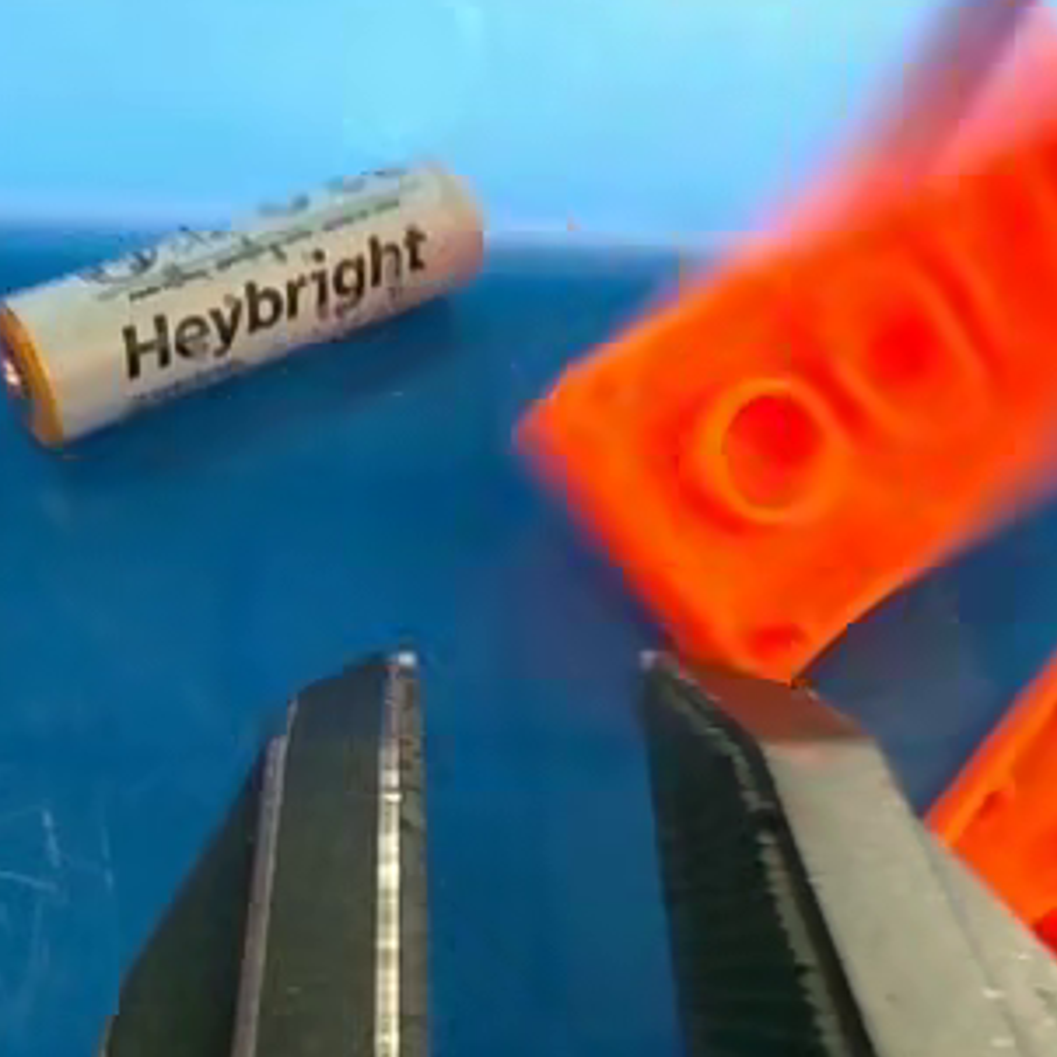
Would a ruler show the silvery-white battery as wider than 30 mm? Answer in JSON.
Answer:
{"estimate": false}
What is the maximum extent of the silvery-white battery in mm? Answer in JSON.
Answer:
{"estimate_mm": 55}
